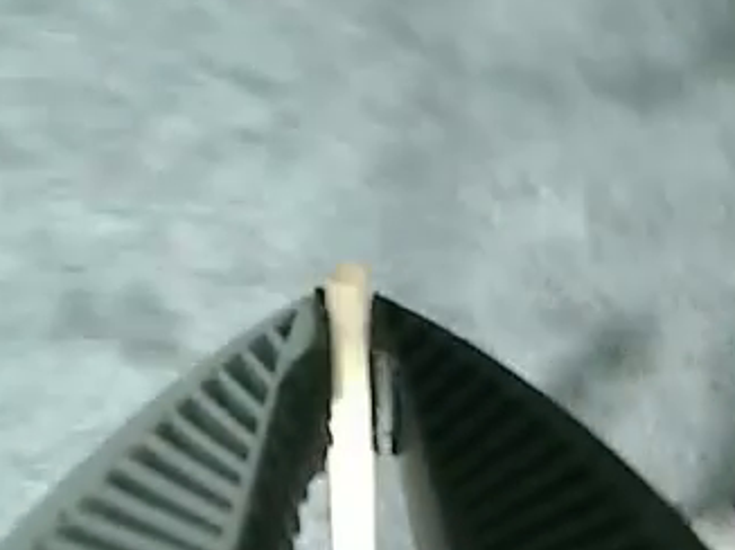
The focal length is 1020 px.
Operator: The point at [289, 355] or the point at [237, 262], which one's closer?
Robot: the point at [289, 355]
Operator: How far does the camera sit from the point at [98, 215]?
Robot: 181 mm
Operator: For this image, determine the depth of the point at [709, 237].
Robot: 194 mm
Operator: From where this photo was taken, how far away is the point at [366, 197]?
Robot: 183 mm
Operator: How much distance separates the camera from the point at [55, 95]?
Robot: 167 mm
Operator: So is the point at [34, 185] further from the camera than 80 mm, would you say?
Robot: yes
